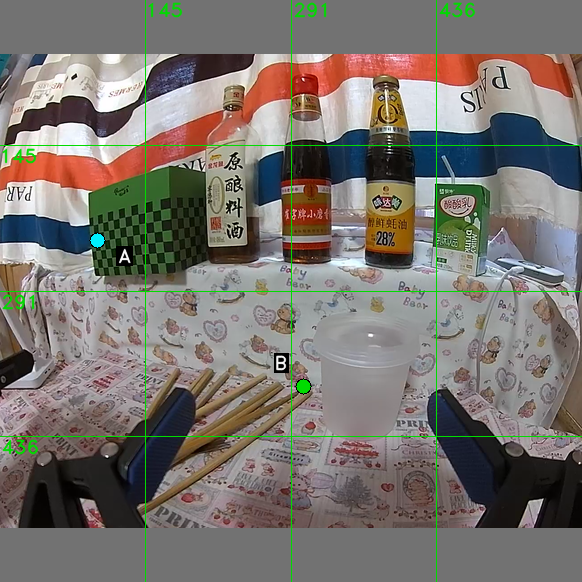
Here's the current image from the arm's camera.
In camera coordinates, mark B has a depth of 32.5 centimetres.
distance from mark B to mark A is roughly 36.2 centimetres
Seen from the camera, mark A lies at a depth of 33.1 centimetres.
